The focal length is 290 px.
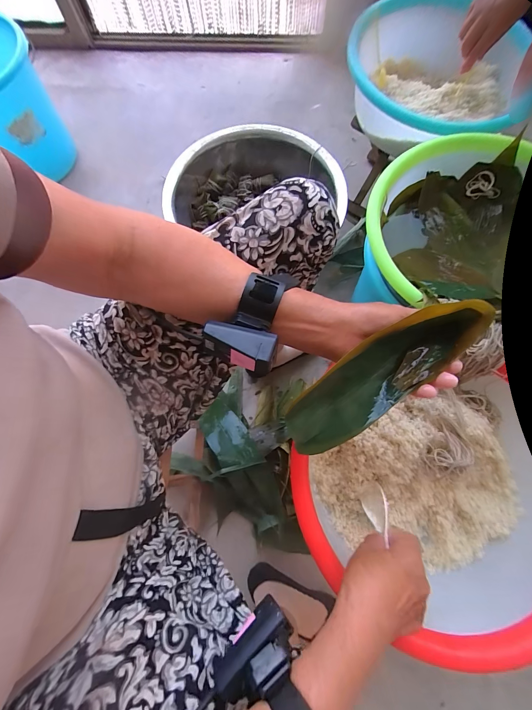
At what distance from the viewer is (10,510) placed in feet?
0.490

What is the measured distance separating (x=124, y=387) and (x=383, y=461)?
34.8 centimetres

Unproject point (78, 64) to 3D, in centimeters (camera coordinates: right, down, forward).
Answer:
(-68.7, -106.7, 105.4)

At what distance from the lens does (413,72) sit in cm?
72.5

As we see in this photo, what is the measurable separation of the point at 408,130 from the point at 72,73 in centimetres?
123.2

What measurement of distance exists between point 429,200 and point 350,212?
33.4 centimetres

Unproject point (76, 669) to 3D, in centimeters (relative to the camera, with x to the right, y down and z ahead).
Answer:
(-16.0, 26.4, 24.1)

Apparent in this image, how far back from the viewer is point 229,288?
265 mm

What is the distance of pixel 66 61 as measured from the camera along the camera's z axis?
1044 millimetres

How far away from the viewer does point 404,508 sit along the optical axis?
0.407m

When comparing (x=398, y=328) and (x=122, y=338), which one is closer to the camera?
(x=398, y=328)

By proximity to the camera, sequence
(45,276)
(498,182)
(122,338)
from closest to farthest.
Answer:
1. (45,276)
2. (122,338)
3. (498,182)

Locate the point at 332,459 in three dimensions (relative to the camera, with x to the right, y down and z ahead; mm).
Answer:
(98, 155, 424)

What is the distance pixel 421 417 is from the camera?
16.27 inches

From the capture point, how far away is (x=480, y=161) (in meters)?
0.533

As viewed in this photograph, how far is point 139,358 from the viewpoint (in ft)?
1.076

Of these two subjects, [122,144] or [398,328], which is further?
[122,144]

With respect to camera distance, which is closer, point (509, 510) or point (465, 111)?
point (509, 510)

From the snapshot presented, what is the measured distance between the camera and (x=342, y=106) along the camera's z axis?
1.095 m

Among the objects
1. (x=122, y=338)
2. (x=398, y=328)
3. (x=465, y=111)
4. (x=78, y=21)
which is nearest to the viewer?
(x=398, y=328)

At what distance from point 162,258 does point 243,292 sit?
7.7 centimetres

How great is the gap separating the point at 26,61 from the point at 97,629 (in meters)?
1.200

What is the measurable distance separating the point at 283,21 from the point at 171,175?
1244mm
